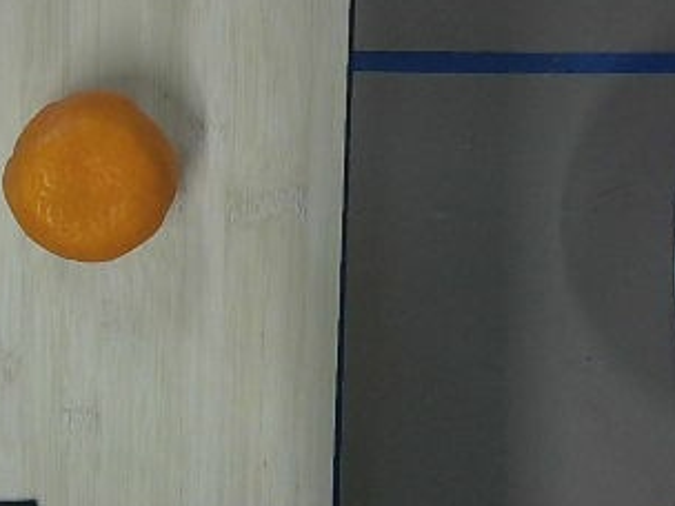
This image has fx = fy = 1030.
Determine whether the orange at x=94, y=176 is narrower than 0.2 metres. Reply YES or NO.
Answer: YES
